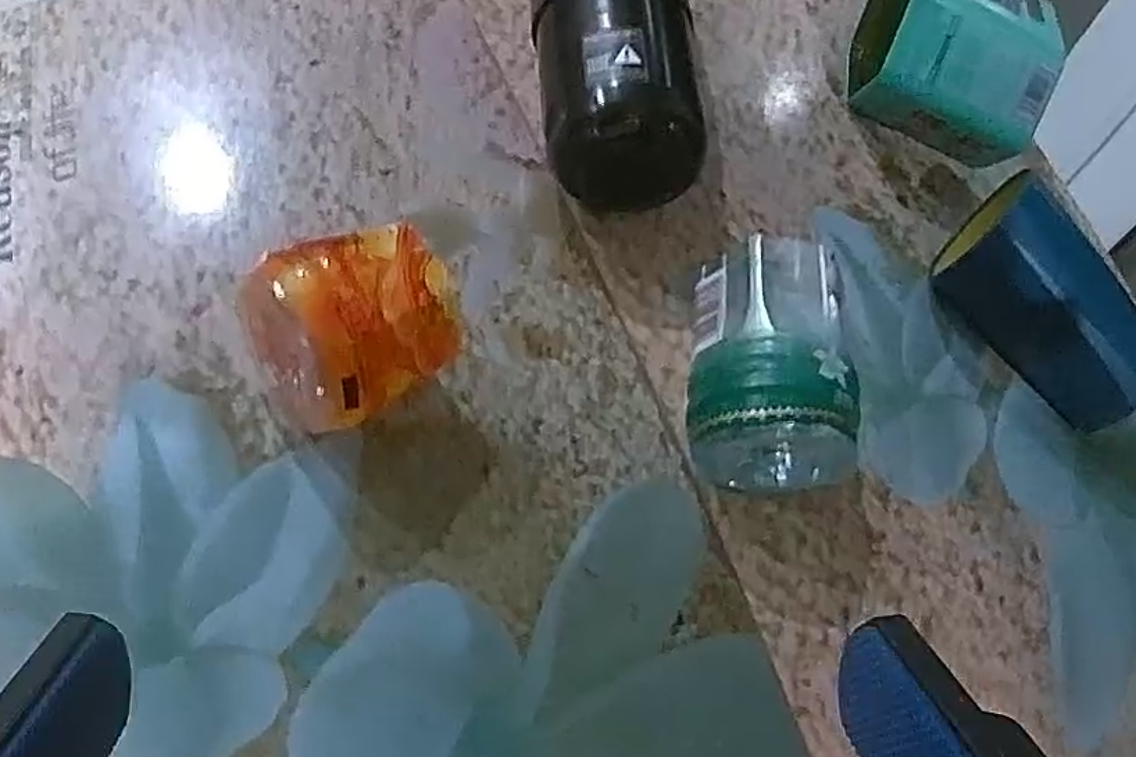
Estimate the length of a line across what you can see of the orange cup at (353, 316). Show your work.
Real span: about 6.1 cm
Opposite edges: (324, 238), (389, 408)
Span in the image = sqrt((389 - 324)^2 + (408 - 238)^2) = 182 px
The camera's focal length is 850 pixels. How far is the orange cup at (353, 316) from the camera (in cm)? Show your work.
Depth = focal length * real span / span in the image = 850 * 6.1 / 182 = 28.5 cm
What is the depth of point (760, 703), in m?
0.289
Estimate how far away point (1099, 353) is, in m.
0.320
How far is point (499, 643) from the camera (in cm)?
28.9
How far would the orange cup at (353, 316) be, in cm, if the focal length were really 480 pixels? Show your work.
Depth = focal length * real span / span in the image = 480 * 6.1 / 182 = 16.1 cm
